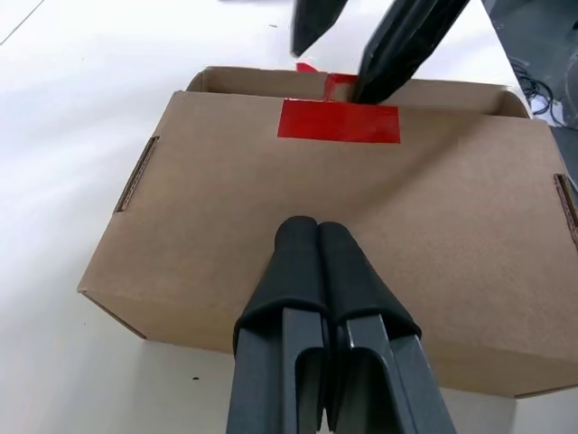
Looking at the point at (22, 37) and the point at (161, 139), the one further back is the point at (22, 37).
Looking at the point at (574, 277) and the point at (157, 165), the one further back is the point at (157, 165).
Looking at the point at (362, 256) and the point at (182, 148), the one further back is the point at (182, 148).
